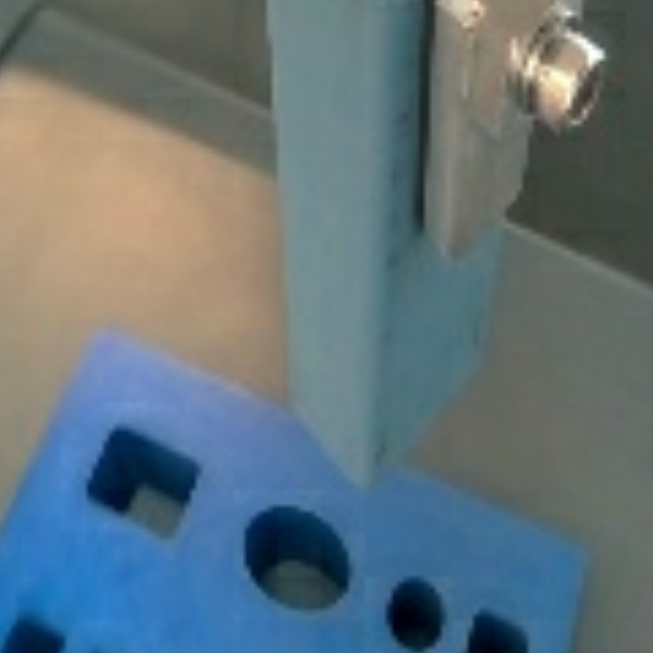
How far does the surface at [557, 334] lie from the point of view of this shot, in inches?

About 17.4 in.

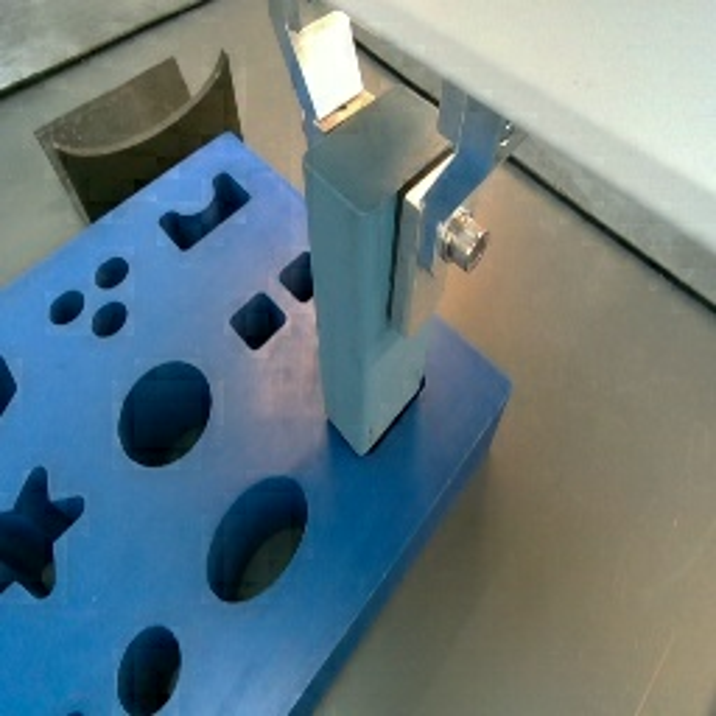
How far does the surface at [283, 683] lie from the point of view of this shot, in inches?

About 6.1 in.

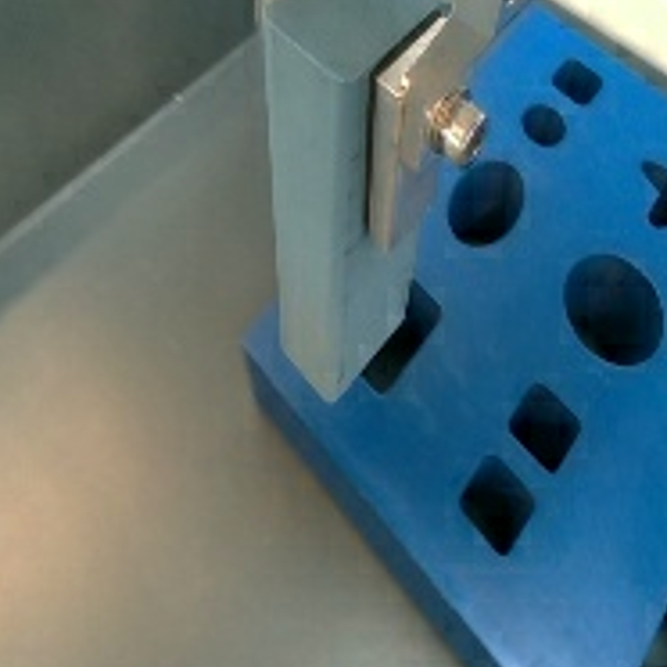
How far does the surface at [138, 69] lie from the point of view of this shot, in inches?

About 13.2 in.

